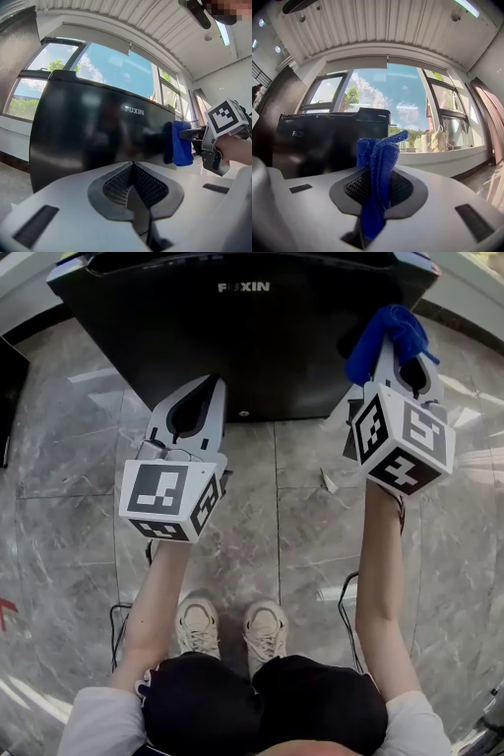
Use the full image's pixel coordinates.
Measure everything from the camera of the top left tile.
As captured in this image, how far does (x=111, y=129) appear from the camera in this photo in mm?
158

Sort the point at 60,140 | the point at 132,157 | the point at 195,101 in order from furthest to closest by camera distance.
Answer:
the point at 195,101
the point at 132,157
the point at 60,140

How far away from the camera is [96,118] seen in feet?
0.487

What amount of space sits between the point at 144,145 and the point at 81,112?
0.514 feet

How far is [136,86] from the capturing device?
1.504 meters

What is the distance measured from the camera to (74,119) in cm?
13.2

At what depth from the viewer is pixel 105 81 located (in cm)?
119.0

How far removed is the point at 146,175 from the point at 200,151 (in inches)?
8.41

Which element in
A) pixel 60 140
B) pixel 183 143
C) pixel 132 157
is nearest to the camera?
pixel 60 140

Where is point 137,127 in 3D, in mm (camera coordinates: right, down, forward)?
(28, 3, 184)

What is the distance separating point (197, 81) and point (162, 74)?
1.892 metres

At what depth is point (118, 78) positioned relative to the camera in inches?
51.70

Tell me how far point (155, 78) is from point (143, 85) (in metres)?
0.416

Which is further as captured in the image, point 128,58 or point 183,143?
point 128,58

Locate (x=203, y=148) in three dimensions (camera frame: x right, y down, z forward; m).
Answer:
(0.171, 0.052, 0.126)

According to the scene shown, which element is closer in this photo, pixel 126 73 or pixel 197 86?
pixel 126 73

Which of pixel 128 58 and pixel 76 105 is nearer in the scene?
pixel 76 105

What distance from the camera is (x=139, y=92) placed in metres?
1.516

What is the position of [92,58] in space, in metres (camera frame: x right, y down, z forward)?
(-0.638, -1.229, 1.111)

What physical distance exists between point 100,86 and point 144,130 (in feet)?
0.481

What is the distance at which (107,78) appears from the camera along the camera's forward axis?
1.210m

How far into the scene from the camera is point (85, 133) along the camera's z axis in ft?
0.451

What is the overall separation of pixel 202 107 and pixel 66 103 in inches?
101.71
